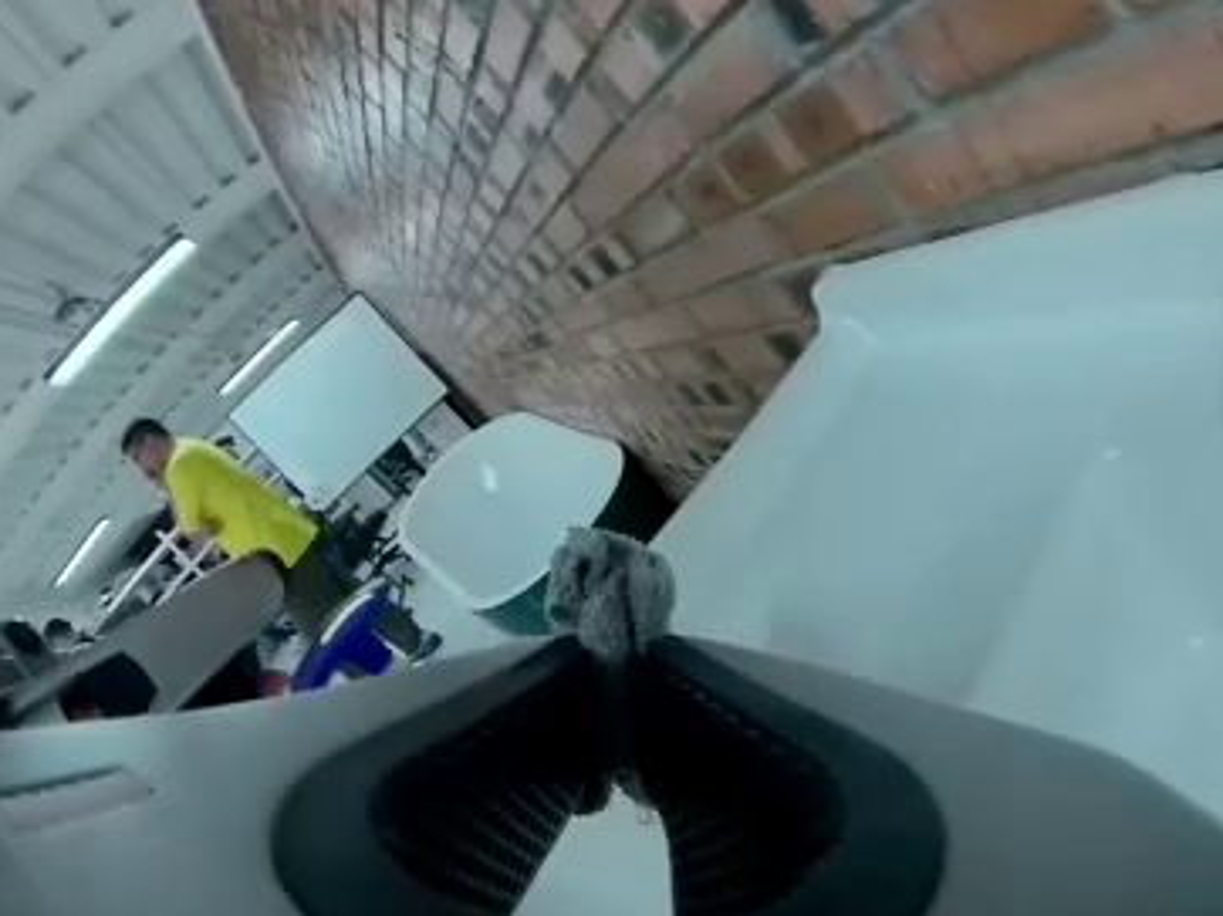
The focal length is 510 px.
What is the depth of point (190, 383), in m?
3.411
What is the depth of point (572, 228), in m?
0.646
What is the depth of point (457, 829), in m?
0.062
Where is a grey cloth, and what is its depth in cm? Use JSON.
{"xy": [609, 589], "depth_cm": 10.6}
